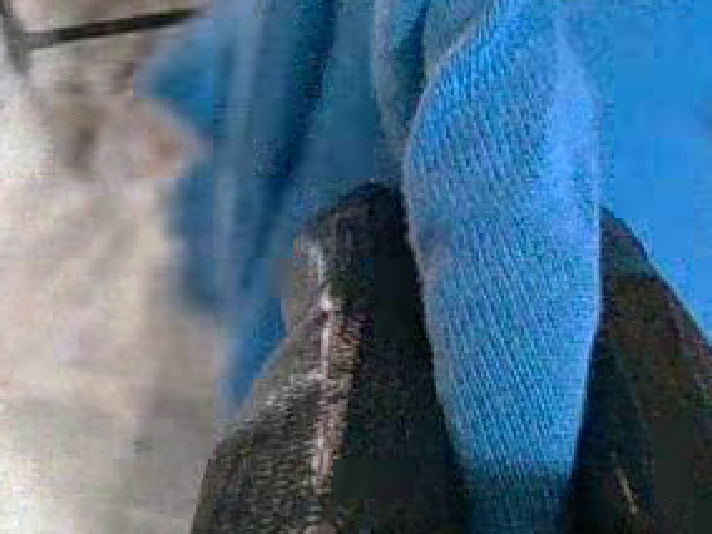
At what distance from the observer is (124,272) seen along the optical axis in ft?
3.08

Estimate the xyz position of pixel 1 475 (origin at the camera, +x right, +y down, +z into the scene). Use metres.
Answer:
(-0.285, 0.166, 0.831)

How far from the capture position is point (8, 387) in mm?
875

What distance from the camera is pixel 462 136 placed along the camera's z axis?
0.07 meters

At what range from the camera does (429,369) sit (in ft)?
0.22

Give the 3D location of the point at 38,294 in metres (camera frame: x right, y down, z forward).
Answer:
(-0.287, 0.024, 0.926)

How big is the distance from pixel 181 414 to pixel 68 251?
8.11 inches

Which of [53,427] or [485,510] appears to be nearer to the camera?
[485,510]

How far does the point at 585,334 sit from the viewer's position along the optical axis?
67 millimetres

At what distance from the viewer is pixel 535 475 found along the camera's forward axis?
0.209 feet

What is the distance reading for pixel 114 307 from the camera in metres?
0.92

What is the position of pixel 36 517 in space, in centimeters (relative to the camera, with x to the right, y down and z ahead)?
(-25.0, 19.5, 81.2)

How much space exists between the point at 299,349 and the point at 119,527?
0.79 metres

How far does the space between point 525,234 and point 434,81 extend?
0.01 meters

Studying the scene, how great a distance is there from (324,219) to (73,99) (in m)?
1.04

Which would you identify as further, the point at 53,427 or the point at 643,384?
the point at 53,427

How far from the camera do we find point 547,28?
0.238ft

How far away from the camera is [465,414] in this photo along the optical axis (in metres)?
0.07

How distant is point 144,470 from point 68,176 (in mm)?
324

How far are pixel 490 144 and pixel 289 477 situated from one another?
0.03 meters
